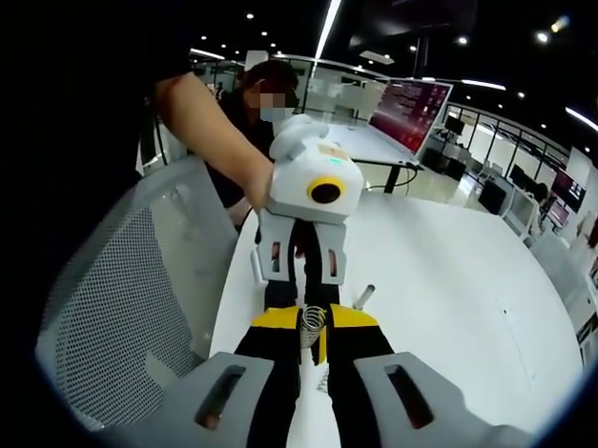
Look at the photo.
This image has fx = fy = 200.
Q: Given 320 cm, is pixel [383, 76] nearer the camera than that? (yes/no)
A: No.
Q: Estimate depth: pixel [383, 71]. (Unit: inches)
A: Roughly 160.4 in.
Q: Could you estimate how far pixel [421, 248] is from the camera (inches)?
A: About 16.2 in from the camera.
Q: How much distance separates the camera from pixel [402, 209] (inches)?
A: Around 21.6 in.
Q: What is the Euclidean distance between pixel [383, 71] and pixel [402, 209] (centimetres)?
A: Best guess: 582.5 cm.
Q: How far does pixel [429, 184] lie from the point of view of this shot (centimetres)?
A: Roughly 330.4 cm from the viewpoint.
